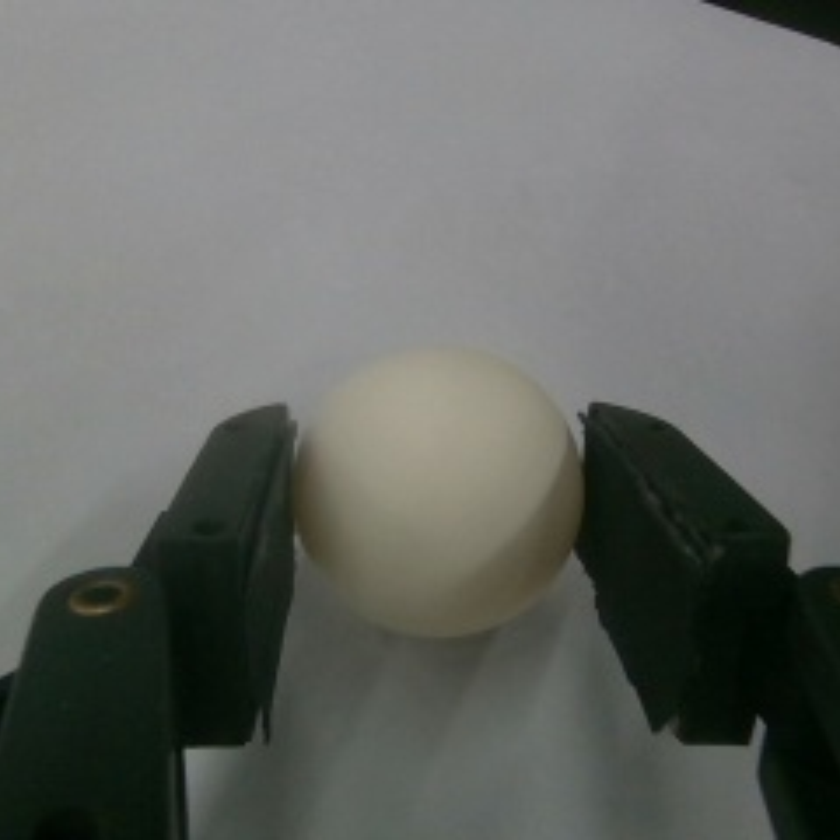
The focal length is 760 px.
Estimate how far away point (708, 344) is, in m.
0.162
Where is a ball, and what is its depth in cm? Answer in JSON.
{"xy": [435, 488], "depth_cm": 7.8}
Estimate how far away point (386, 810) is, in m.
0.103
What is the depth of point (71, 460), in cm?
12.8
